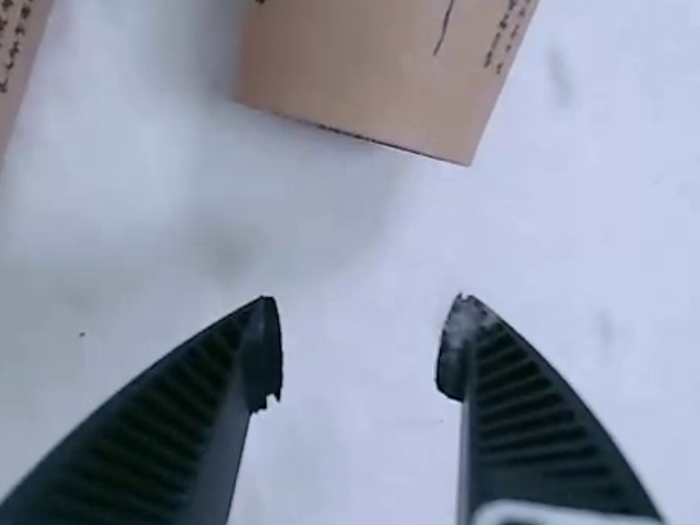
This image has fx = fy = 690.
[request] checking depth order, point (637, 395) or point (219, 314) nearer the camera?
[reply] Point (219, 314) is nearer.
[request] For this image, determine the depth of point (255, 268).
[reply] Approximately 17.6 centimetres.
[request] How much distance separates the camera from point (558, 343)?
[reply] Its depth is about 19.7 centimetres.
[request] How much farther from the camera is point (365, 141) than point (216, 438)?
[reply] It's 7.6 centimetres farther away.
[request] I'm checking: point (331, 118) further than 20 centimetres from the camera? Yes or no?
[reply] No.
